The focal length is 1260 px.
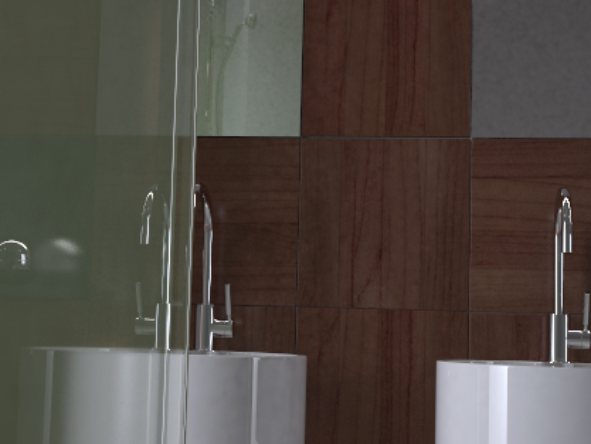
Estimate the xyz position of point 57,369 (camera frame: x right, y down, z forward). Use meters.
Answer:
(-0.11, 0.07, 0.57)

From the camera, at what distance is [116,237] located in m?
0.67

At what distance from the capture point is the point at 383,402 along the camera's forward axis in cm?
230

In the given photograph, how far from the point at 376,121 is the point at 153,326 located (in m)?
1.63

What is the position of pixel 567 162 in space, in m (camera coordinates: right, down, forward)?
(0.49, -0.11, 2.30)

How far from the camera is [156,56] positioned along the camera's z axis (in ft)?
2.45

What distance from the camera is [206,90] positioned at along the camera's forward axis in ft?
7.84

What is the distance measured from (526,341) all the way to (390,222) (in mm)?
325

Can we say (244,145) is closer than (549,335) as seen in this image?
No

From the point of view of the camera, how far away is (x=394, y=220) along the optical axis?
2.33 meters

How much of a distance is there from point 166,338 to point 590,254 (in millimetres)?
1610

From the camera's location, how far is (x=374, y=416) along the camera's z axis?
2301 millimetres

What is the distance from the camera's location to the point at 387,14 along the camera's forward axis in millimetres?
2362

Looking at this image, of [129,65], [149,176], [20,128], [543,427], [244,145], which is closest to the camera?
[20,128]

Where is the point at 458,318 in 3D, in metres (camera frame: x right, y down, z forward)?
(0.30, 0.17, 2.30)

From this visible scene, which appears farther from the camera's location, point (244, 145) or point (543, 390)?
point (244, 145)

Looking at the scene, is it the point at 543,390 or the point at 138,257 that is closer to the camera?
the point at 138,257

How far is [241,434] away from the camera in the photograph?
1.96 metres

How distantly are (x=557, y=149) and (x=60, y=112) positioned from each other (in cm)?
183

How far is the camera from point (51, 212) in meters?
0.56

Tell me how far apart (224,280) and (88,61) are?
5.76 ft

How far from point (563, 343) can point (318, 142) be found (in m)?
0.58

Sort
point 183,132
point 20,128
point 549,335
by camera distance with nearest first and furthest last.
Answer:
point 20,128
point 183,132
point 549,335
